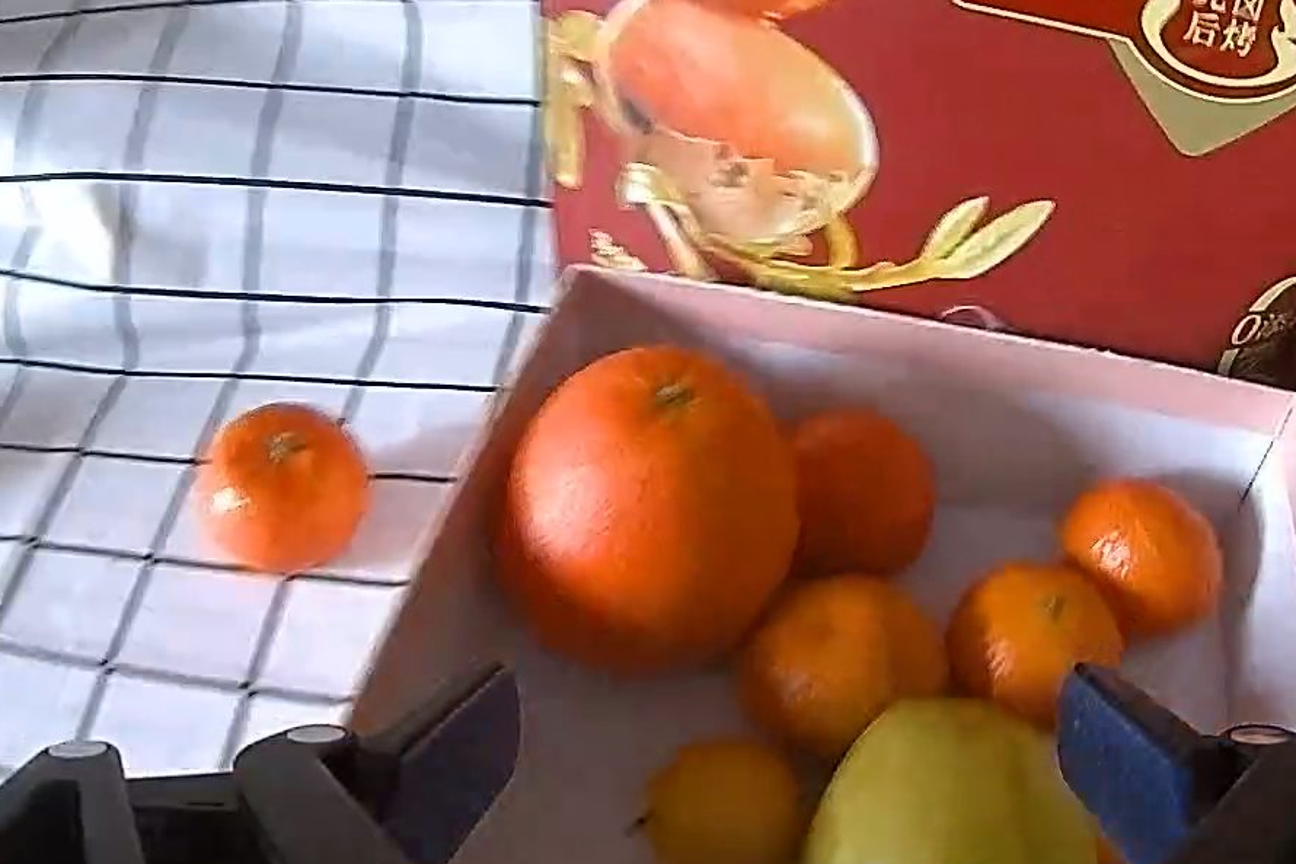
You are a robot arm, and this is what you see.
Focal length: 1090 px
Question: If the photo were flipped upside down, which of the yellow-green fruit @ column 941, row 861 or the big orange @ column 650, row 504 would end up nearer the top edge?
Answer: The yellow-green fruit

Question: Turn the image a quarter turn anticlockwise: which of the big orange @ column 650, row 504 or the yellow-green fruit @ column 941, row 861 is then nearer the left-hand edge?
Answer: The big orange

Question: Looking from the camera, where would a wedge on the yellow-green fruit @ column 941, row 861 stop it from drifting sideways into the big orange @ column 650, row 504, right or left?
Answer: Left

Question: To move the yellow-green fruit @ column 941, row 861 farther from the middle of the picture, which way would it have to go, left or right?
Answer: Right

